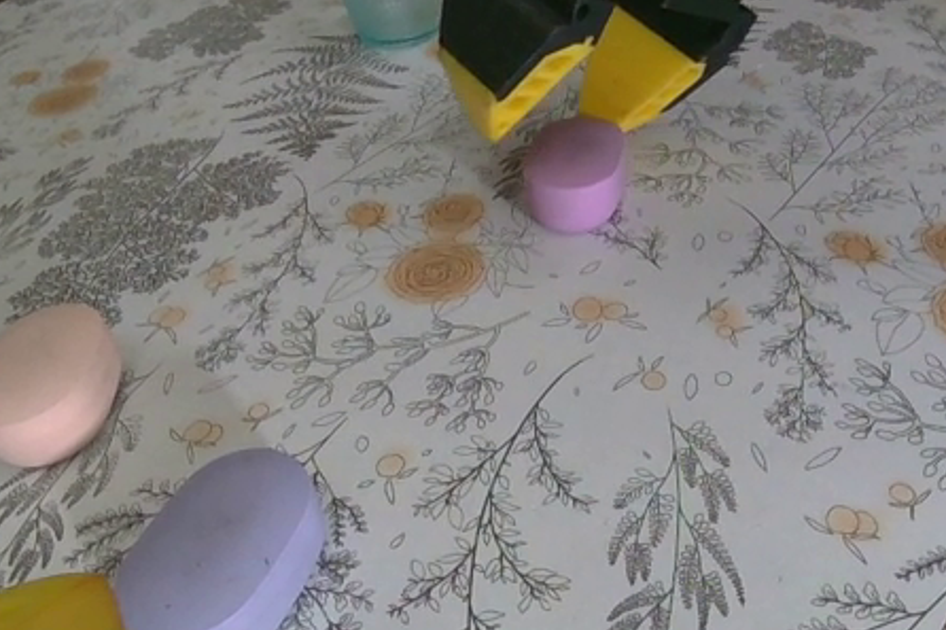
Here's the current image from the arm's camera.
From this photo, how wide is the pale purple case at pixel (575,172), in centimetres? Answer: I'd estimate 4.0 cm.
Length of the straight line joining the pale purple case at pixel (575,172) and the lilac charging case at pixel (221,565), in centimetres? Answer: I get 19.9 cm.
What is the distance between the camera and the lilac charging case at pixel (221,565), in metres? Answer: 0.203 m from the camera.
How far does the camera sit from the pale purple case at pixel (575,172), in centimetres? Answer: Approximately 33.2 cm.
